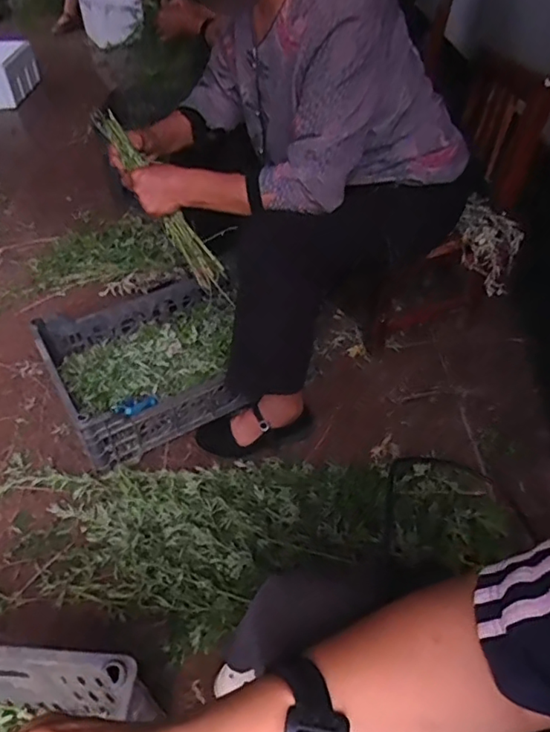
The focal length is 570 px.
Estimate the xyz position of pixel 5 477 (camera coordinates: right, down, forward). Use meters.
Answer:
(-0.468, 0.194, 0.983)

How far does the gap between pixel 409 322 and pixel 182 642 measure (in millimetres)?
676

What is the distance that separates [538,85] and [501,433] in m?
0.528

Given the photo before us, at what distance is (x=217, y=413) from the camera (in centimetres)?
103.8

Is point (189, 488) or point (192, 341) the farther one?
point (192, 341)

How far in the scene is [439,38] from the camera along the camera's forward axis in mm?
1087

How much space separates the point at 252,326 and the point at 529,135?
0.469 meters

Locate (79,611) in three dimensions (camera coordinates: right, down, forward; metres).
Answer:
(-0.285, 0.359, 0.827)

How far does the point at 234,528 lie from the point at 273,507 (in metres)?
0.070

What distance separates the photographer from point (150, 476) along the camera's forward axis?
0.968 m

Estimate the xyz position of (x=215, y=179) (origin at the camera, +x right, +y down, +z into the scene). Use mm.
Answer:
(-80, -253, 765)

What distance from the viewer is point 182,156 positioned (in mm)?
914

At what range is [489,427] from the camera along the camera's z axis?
0.955 meters

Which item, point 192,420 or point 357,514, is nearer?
point 357,514

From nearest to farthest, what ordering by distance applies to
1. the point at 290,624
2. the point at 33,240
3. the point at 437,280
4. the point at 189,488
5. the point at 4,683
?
the point at 290,624, the point at 4,683, the point at 189,488, the point at 437,280, the point at 33,240

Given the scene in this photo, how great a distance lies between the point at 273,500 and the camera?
0.910 metres

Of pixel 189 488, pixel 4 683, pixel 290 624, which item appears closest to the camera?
pixel 290 624

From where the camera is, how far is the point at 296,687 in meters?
0.316

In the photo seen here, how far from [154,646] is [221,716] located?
56.2 centimetres

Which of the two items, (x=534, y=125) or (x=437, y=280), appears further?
(x=437, y=280)

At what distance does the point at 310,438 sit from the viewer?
3.307ft

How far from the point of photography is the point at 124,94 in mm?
1479

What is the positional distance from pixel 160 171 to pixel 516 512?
0.732m
